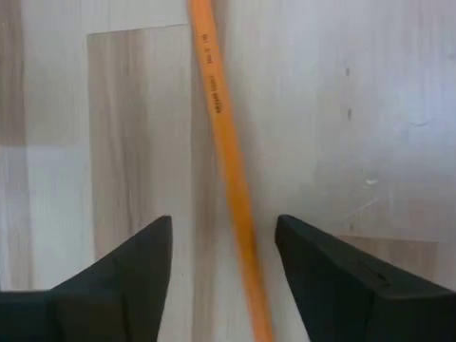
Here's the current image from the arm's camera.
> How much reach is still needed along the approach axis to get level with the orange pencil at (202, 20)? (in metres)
0.012 m
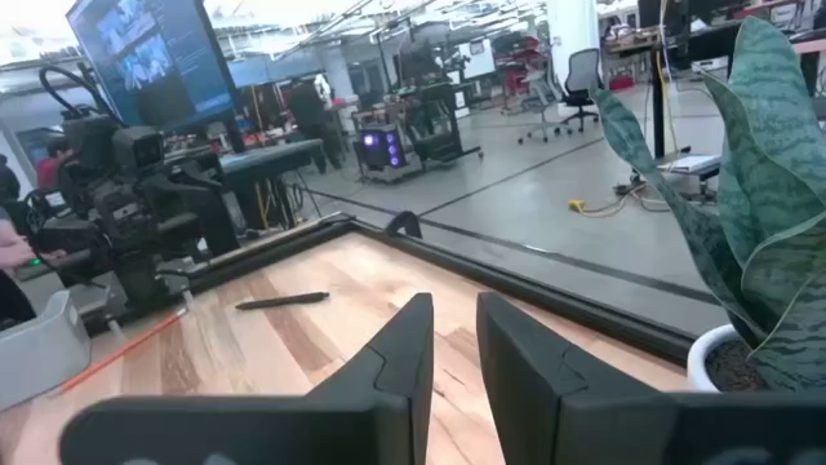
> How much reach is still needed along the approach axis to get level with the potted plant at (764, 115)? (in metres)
0.108 m
